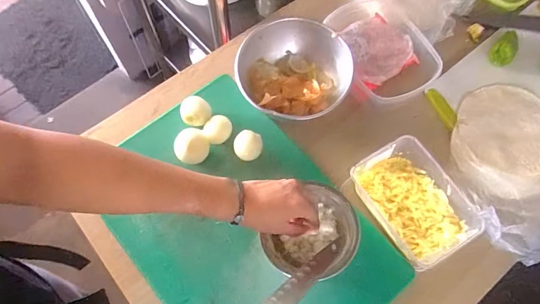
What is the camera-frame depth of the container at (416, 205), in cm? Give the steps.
Edges: (376, 151), (455, 252)
Actual size across the line of sight ≈ 19.1 cm
Size in pixels = √((455 - 376)² + (252 - 151)²) = 128 px
Focal length ≈ 370 px
Distance from the camera = focal length · actual size / size in pixels = 370 · 19.1 / 128 = 55.2 cm
